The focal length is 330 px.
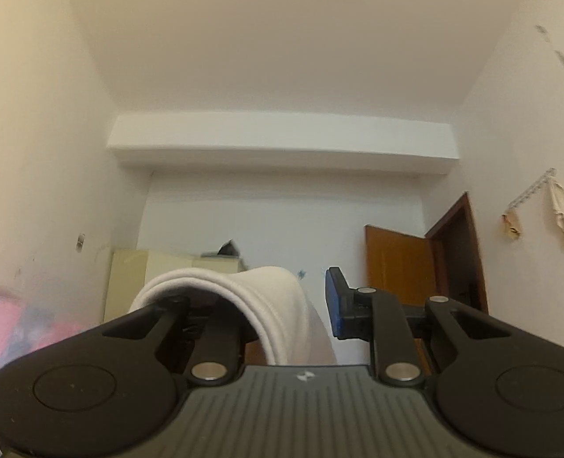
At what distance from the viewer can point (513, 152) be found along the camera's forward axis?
1423mm

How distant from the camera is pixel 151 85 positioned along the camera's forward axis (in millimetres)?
2087

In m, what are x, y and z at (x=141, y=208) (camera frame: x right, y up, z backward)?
(-1.332, 0.173, -2.886)

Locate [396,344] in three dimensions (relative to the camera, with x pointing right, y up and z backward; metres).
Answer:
(0.025, -0.026, -0.066)

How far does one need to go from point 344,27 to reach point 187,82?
3.742 feet

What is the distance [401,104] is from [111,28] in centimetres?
207.3

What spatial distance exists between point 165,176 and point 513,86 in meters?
2.994

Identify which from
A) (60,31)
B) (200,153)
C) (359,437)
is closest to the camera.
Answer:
(359,437)

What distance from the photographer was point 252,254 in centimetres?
274.4

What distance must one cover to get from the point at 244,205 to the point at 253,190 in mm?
161

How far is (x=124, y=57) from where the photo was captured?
1.834 metres

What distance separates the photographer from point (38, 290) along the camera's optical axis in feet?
4.954

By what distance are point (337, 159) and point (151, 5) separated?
166.4 cm

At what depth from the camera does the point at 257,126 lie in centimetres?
228.7

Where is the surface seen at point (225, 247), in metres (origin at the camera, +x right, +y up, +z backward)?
(-0.414, -0.136, -2.364)

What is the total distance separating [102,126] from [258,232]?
1.571m

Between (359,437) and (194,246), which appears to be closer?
(359,437)

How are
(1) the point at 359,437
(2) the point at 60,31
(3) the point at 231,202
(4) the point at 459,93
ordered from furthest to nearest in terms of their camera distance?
(3) the point at 231,202, (4) the point at 459,93, (2) the point at 60,31, (1) the point at 359,437

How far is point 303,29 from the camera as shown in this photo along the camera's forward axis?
5.324 feet

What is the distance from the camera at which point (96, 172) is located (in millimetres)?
2148

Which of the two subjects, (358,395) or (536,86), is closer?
(358,395)

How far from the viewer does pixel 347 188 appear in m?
2.891

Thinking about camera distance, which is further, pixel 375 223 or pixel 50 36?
pixel 375 223
